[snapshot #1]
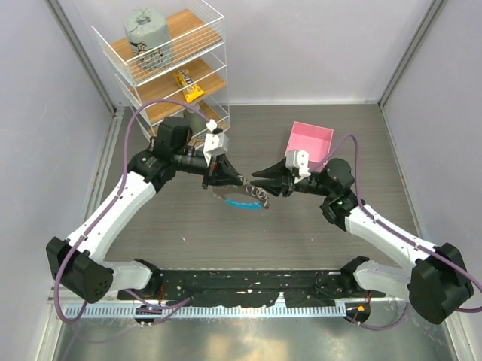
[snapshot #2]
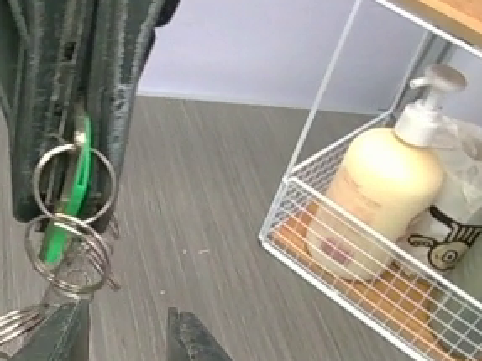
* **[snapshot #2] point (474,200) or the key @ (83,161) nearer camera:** the key @ (83,161)
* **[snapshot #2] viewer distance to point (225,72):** 846mm
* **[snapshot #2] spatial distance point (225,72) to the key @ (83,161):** 716mm
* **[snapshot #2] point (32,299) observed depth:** 479mm
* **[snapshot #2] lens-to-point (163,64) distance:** 813mm
